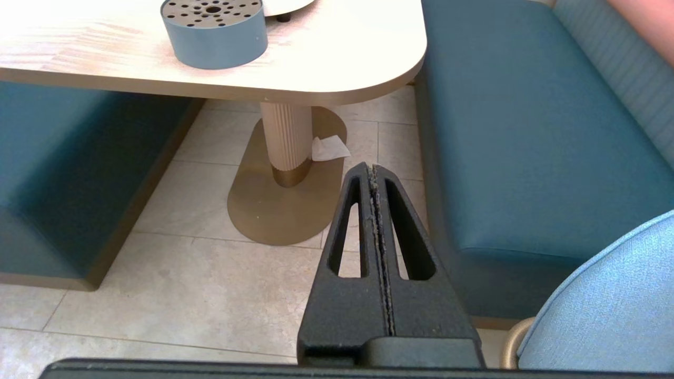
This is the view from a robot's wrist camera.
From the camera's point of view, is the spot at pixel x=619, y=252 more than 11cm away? Yes.
